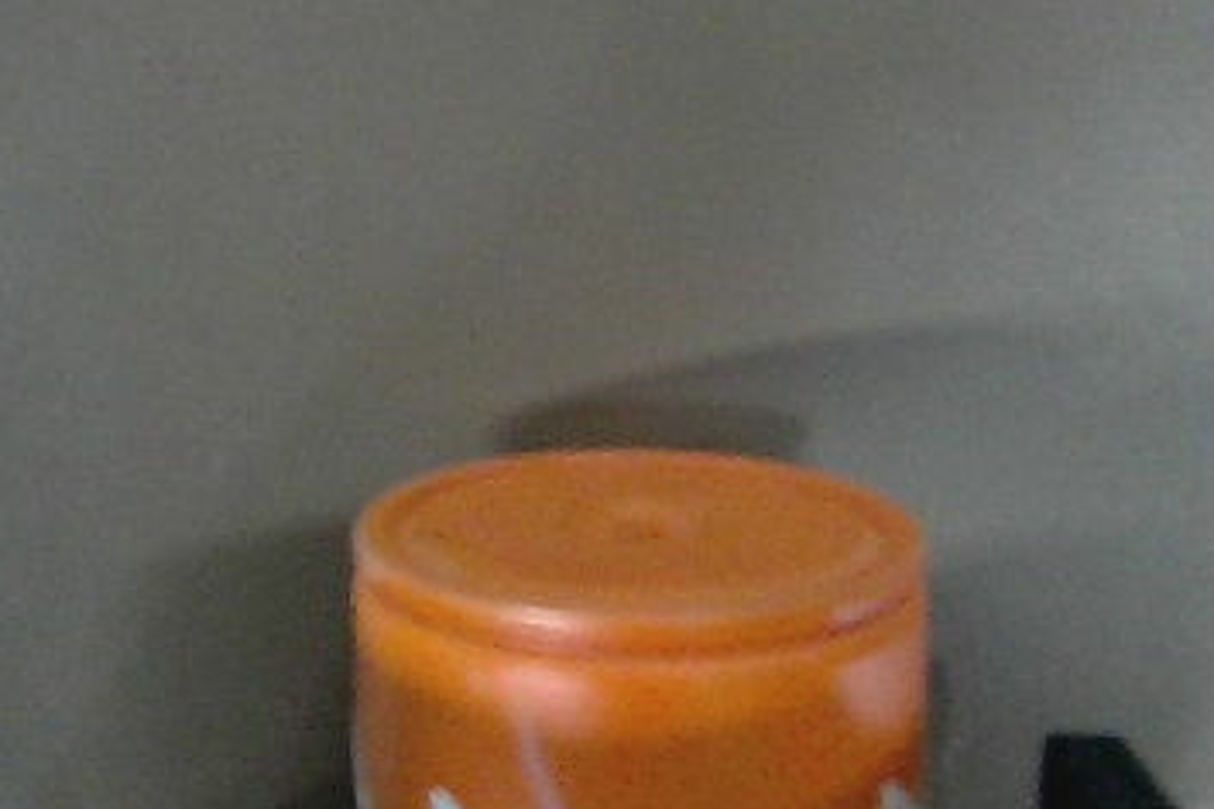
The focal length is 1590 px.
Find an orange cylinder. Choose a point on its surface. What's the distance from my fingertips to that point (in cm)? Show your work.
Where the fingertips would meet: pixel (652, 785), depth ≈ 16.0 cm
Orange cylinder: pixel (639, 663), depth ≈ 11.2 cm
Forward = object depth - fingertip depth = 11.2 - 16.0 = -4.8 cm
Right of the fingertips ≈ -0.5 cm
Down from the fingertips ≈ -2.6 cm
Total distance = √(forward² + right² + down²) = √((-4.8)² + (-0.5)² + (-2.6)²) = 5.5 cm
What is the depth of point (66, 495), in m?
0.15
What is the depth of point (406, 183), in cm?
15.0
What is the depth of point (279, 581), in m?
0.15
